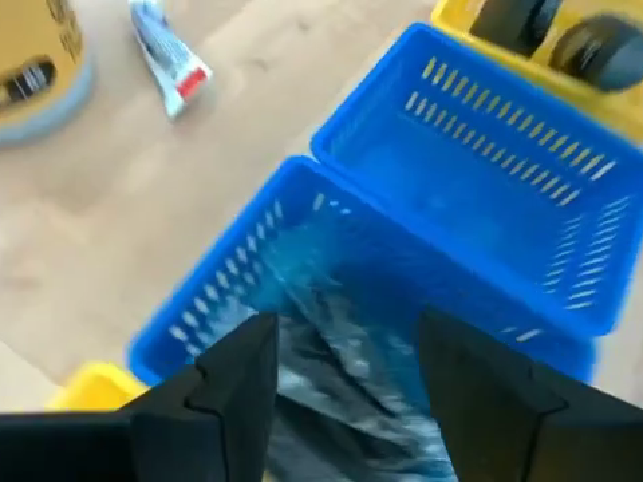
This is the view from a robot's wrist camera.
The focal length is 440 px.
**Question:** How far from the camera would you say the wrap at pixel (344,360) is, in centimeters?
**Answer:** 19.1

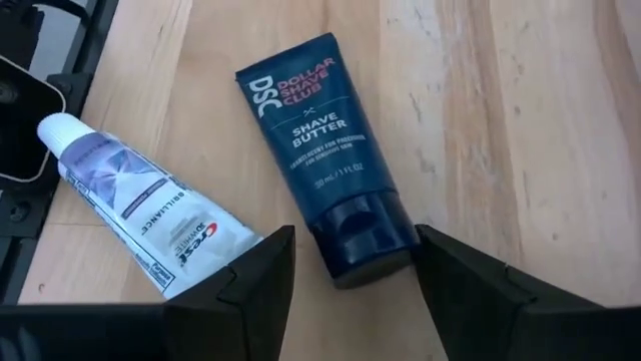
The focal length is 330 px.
**Question:** How far from the camera would you say the dark blue shave-butter tube at pixel (319,140) is, in centimeters?
**Answer:** 10.1

